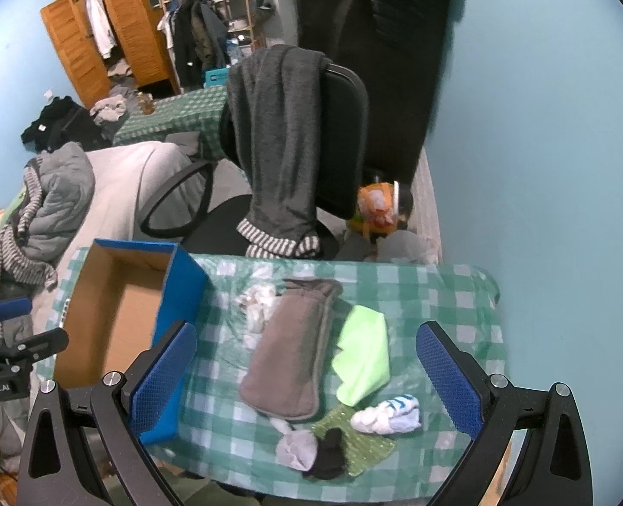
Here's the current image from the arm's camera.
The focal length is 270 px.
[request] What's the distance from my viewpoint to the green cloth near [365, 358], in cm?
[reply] approx. 35.4cm
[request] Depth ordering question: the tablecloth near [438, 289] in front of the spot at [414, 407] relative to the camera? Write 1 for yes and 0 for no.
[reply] 0
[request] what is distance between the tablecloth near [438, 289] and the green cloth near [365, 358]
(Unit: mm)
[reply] approx. 167mm
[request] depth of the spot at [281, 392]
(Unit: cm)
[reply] approx. 30.9cm
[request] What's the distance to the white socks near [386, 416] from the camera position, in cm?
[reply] approx. 28.2cm
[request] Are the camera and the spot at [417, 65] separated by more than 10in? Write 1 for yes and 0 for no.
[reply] 1
